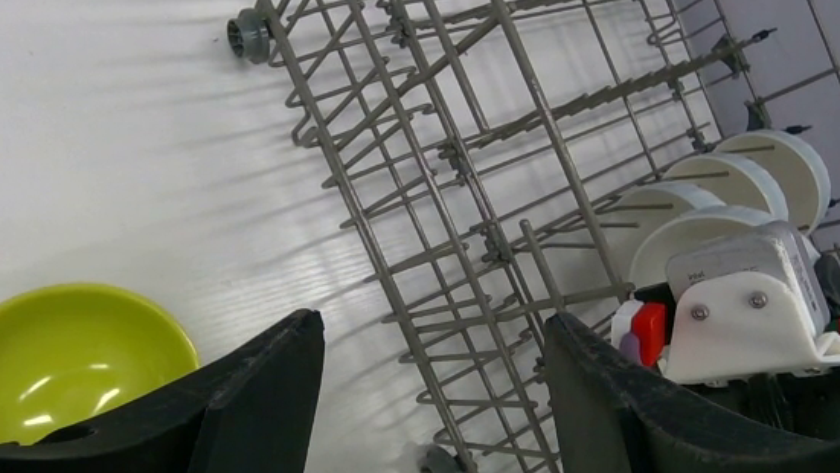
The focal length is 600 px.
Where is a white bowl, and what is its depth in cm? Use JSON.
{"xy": [784, 153], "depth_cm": 53.2}
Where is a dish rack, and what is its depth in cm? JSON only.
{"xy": [509, 145], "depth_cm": 52.0}
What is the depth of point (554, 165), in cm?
54.3
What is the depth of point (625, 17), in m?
0.62
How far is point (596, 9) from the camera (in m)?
0.60
